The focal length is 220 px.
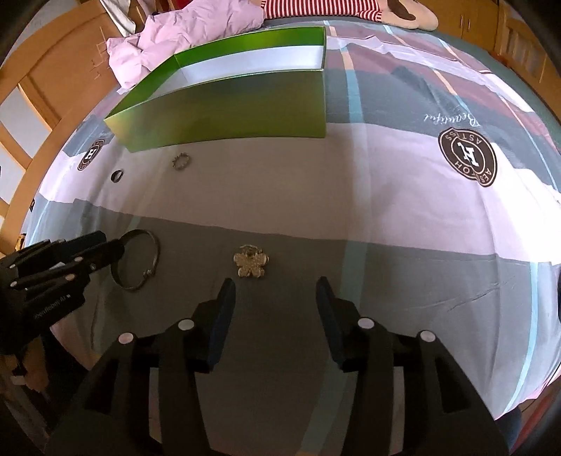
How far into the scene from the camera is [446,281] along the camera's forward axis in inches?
4.51

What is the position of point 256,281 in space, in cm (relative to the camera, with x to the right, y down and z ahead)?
(-1.4, 3.5, 14.1)

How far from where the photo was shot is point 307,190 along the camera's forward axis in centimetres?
16.7

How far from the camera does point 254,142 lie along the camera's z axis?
202 mm

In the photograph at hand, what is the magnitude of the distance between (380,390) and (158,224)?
20.1 centimetres

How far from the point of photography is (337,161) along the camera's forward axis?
0.174m

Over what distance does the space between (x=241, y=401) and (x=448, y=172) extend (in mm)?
253

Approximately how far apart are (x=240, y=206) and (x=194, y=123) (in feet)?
0.365

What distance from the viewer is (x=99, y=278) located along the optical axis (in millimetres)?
164

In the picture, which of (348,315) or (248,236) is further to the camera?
(248,236)

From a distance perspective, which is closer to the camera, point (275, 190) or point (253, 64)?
point (275, 190)

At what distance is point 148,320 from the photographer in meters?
0.138

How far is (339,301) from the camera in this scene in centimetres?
8.8

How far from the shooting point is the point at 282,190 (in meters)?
0.170

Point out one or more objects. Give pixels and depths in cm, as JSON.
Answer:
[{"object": "pale flower-shaped brooch", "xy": [251, 265], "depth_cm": 14.2}]

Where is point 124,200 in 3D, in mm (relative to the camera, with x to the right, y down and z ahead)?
(-177, -32, 205)

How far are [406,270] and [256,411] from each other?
0.136m

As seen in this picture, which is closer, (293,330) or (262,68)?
(293,330)
